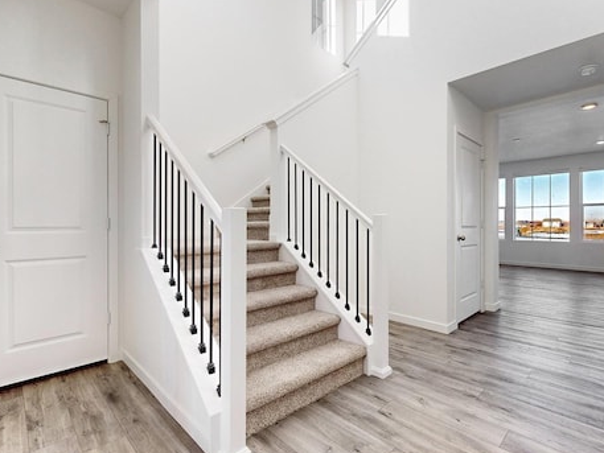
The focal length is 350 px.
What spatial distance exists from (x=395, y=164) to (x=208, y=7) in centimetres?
249

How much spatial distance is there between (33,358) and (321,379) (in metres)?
1.87

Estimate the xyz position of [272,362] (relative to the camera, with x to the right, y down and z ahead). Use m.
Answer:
(-0.17, 0.82, 2.14)

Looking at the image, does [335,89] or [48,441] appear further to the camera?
[335,89]

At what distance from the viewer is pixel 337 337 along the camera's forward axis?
2.53 metres

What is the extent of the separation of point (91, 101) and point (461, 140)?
3.26 metres

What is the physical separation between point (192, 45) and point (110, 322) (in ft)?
8.61

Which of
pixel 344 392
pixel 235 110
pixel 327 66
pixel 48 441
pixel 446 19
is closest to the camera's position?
pixel 48 441

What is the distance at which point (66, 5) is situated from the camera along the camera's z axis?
8.04ft

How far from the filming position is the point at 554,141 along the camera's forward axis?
6092 millimetres

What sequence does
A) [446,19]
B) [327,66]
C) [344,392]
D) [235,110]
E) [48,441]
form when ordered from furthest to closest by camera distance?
[327,66]
[235,110]
[446,19]
[344,392]
[48,441]

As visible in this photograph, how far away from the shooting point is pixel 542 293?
4.93 metres

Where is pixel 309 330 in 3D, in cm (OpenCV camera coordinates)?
(6, 68, 229)

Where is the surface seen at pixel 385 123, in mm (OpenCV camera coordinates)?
(903, -1109, 3751)

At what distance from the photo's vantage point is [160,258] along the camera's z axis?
2.27 meters

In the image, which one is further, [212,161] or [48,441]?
[212,161]

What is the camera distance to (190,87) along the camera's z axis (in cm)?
347

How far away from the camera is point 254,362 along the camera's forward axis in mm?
2060

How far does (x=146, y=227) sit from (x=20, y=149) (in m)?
0.91

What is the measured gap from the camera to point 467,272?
366cm

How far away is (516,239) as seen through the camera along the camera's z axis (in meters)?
8.12

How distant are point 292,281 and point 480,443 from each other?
5.09 feet

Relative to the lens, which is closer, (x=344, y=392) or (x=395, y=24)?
(x=344, y=392)
